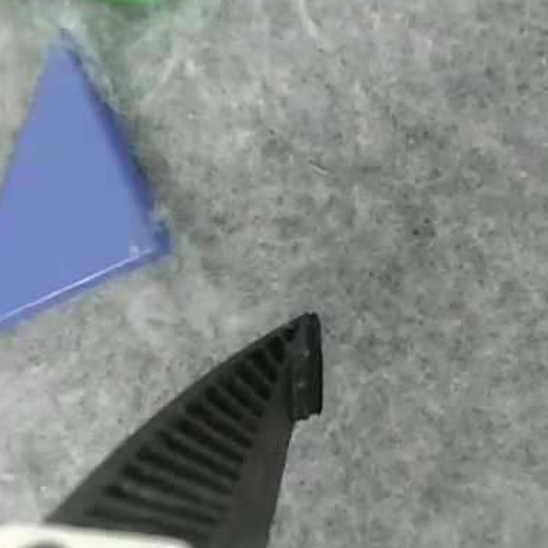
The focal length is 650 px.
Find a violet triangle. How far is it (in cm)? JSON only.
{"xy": [59, 213], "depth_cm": 13.6}
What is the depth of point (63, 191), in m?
0.14
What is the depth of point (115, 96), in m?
0.14
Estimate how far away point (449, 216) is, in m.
0.15
